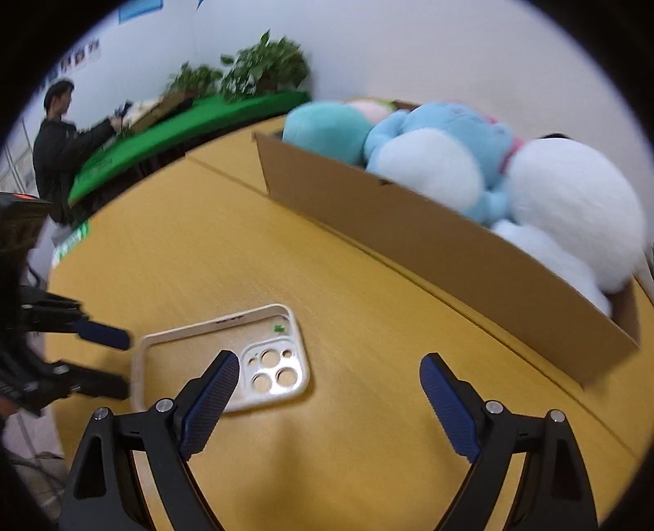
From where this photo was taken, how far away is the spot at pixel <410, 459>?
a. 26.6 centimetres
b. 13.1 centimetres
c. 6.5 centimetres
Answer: b. 13.1 centimetres
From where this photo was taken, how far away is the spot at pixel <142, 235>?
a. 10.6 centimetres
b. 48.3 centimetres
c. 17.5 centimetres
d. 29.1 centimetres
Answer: d. 29.1 centimetres
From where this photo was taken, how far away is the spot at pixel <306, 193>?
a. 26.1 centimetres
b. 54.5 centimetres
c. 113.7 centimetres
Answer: a. 26.1 centimetres
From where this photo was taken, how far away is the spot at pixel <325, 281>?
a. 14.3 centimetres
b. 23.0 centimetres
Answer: b. 23.0 centimetres
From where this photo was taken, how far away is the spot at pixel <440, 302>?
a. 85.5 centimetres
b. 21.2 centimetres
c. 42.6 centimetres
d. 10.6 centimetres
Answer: b. 21.2 centimetres
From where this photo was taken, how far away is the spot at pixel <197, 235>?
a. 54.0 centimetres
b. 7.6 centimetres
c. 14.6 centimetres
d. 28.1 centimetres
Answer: d. 28.1 centimetres
